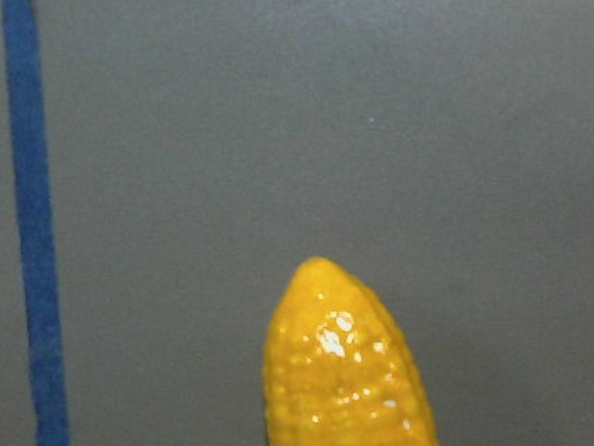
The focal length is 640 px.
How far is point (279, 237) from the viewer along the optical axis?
18.0cm

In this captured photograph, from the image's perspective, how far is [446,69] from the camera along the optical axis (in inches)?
7.02

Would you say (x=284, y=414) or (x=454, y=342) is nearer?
(x=284, y=414)

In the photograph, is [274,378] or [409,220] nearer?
[274,378]

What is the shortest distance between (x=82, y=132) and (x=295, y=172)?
2.40 inches

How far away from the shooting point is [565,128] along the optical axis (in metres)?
0.177

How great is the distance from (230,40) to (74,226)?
68mm

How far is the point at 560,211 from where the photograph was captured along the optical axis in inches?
6.96

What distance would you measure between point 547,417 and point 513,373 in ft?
0.052

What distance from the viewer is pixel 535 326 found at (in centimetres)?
17.7

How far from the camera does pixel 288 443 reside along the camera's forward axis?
145 millimetres

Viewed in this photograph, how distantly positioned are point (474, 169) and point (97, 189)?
4.16 inches

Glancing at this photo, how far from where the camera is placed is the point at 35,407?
182mm

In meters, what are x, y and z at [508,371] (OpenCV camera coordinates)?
(0.059, 0.042, 0.177)

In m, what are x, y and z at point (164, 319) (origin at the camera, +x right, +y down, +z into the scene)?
(-0.038, 0.027, 0.181)

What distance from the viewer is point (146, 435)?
0.594 ft

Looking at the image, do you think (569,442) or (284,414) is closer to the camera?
(284,414)

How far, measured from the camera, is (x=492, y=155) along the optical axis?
17.8cm

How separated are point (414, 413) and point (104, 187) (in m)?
0.104

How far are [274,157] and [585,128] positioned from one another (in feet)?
0.284

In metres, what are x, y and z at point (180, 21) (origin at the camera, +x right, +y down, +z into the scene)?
(-0.032, -0.056, 0.181)
